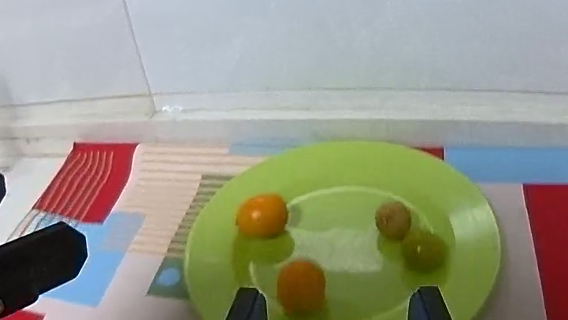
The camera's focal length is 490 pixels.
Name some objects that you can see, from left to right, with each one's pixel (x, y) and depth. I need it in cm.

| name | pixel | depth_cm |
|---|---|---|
| orange fruit | [261, 216] | 34.4 |
| orange fruit | [301, 284] | 29.4 |
| small brown fruit | [393, 219] | 33.5 |
| small green fruit | [422, 251] | 30.9 |

